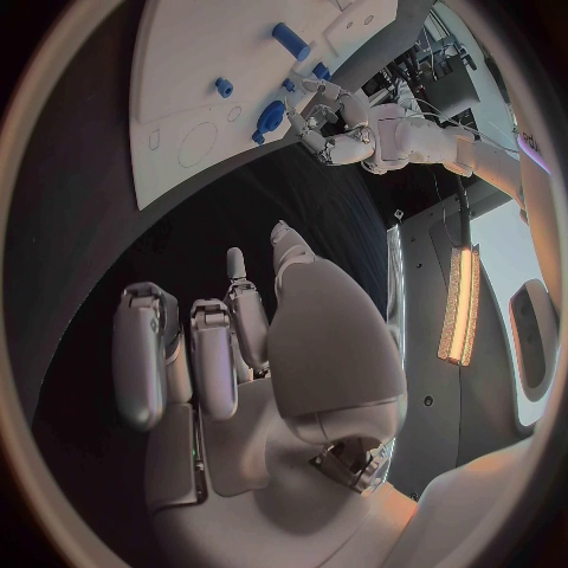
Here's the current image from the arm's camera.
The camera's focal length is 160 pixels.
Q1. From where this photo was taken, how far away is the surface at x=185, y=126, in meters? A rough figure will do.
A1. 0.12

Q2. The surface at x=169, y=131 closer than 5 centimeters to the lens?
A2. No

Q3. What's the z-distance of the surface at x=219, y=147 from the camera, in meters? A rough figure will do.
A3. 0.21

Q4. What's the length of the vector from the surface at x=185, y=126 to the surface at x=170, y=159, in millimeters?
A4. 39

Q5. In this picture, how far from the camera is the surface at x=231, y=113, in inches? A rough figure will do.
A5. 6

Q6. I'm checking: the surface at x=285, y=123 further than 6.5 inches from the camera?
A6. Yes

